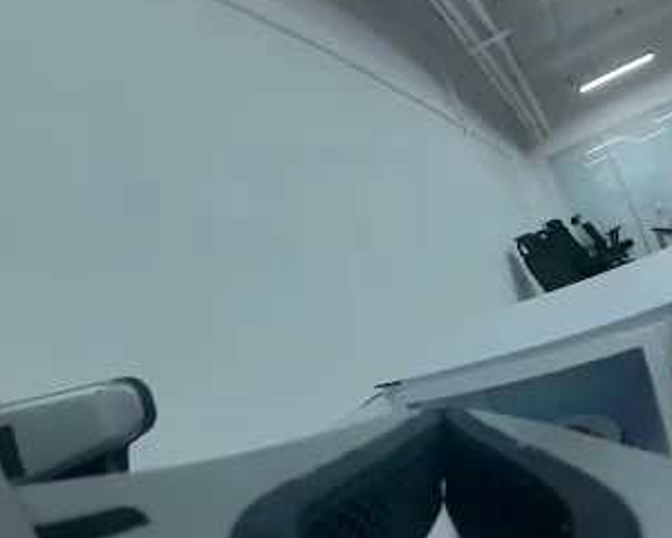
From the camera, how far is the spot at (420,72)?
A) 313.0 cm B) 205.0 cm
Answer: B)
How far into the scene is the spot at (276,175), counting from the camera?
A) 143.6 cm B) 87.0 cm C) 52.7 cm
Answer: B)
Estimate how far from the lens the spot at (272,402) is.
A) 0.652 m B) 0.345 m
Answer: A)
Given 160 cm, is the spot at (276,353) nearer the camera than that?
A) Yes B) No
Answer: A)
